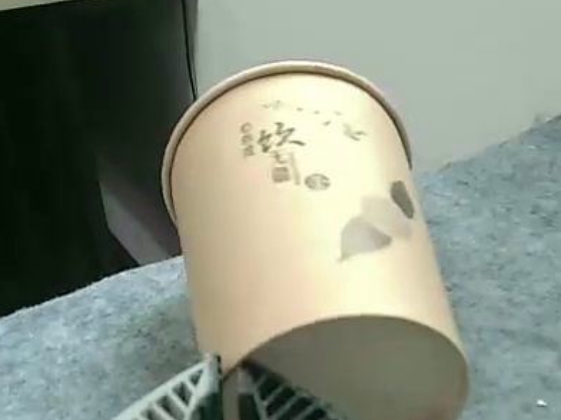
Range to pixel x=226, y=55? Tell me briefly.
About 65.9 cm.
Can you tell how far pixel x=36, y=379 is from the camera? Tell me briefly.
Estimated at 16.6 cm.
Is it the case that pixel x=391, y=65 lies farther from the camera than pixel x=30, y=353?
yes
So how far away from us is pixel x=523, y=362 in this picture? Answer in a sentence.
That's 16.8 cm.
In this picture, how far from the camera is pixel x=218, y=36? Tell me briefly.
Close to 66.2 cm.
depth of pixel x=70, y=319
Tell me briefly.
Roughly 18.6 cm from the viewpoint.
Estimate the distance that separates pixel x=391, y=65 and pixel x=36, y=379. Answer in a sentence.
They're about 37.2 cm apart.
